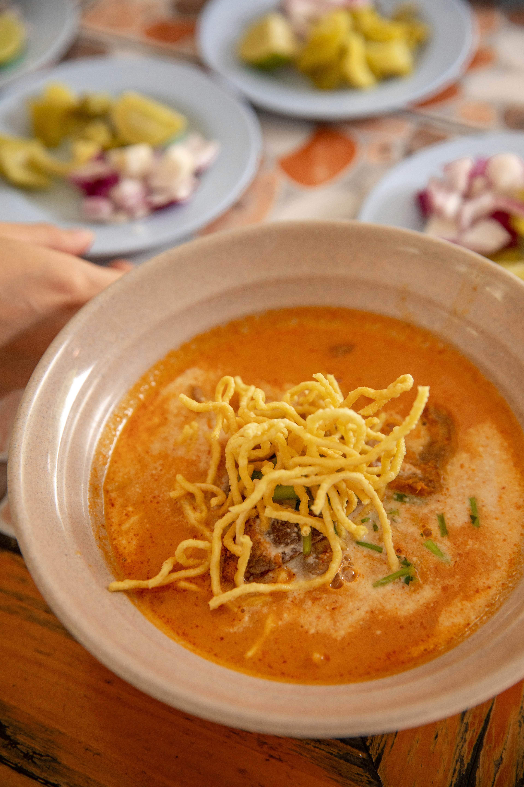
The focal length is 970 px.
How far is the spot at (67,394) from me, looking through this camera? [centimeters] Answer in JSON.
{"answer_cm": 32.8}
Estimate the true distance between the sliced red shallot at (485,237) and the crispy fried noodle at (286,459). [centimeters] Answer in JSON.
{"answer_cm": 17.2}
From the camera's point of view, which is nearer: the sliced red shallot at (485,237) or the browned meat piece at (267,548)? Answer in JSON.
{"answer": "browned meat piece"}
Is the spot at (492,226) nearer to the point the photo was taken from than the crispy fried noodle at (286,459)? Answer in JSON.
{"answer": false}
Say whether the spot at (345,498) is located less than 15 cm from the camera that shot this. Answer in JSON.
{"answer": false}
